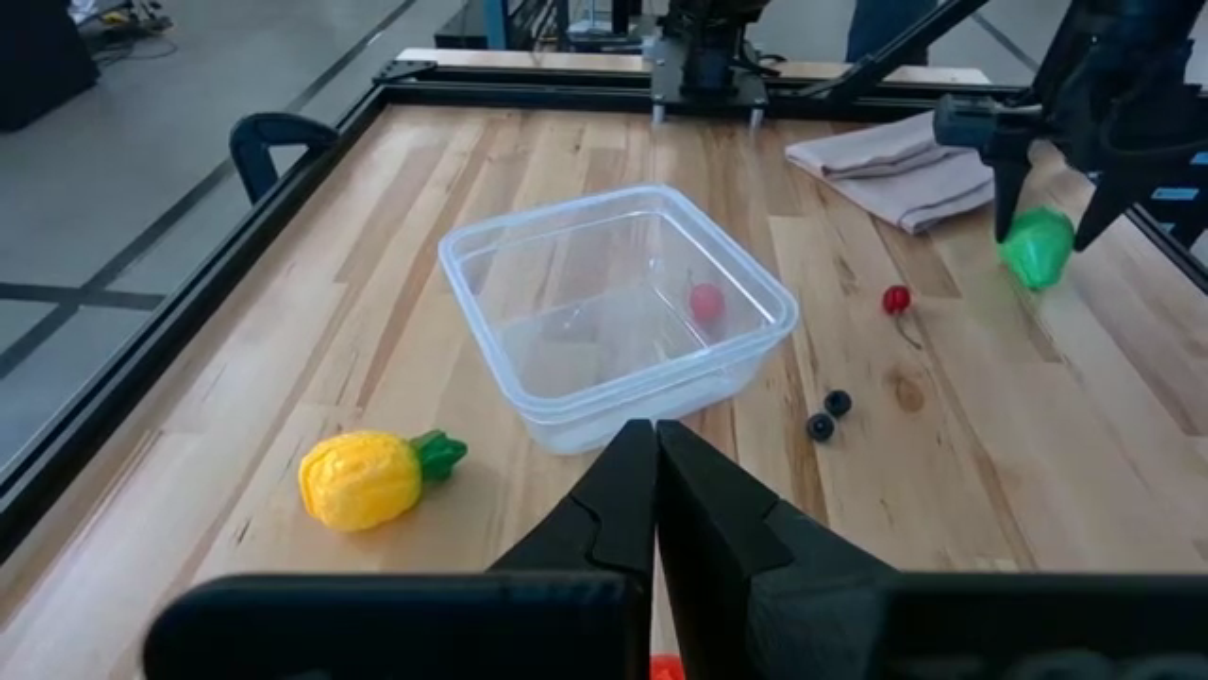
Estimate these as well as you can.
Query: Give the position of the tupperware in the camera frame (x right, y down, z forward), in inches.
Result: (-1.1, -3.5, 16.3)
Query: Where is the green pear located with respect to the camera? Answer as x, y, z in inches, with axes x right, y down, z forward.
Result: (12.1, -2.7, 17.1)
